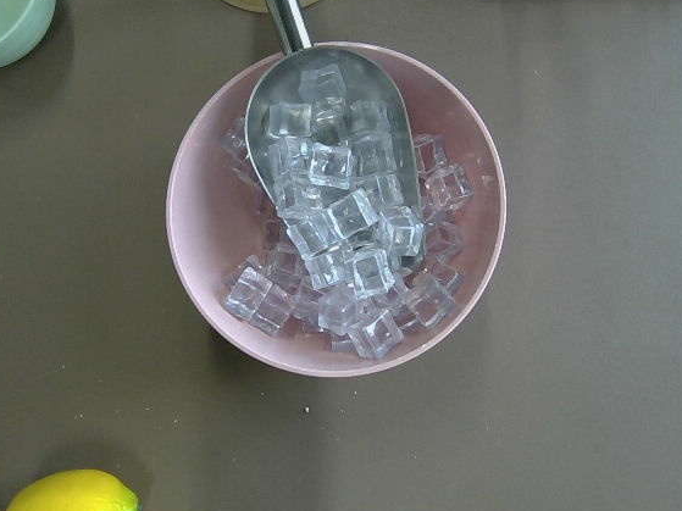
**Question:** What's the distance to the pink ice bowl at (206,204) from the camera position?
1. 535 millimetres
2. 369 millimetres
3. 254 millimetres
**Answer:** 2.

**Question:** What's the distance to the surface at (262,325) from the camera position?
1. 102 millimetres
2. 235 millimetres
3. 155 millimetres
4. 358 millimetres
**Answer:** 4.

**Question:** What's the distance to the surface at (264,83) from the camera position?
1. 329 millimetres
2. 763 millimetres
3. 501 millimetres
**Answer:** 1.

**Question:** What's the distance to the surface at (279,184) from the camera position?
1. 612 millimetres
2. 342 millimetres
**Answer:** 2.

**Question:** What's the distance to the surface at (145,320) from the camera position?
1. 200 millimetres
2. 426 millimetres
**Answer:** 2.

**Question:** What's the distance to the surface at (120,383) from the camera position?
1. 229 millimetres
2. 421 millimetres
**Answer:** 2.

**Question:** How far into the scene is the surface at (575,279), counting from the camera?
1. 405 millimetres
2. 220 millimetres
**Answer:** 1.

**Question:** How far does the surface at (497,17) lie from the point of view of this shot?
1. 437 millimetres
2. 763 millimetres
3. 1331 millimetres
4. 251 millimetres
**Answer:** 1.

